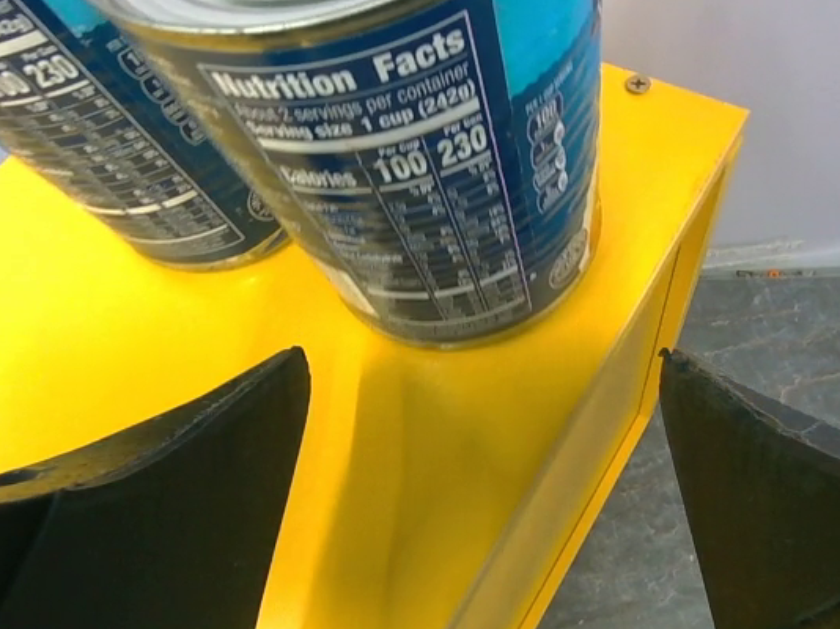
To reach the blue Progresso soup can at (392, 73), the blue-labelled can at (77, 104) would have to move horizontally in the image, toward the right.
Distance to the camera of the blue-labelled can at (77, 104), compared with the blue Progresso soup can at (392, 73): farther.
